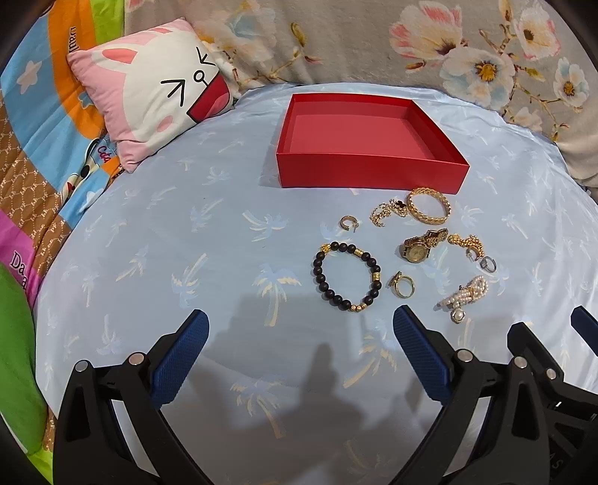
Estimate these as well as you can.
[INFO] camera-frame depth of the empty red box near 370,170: 245mm
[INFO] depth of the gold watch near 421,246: 192mm
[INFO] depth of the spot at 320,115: 404mm
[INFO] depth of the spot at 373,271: 195mm
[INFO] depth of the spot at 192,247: 228mm
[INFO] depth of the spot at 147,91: 307mm
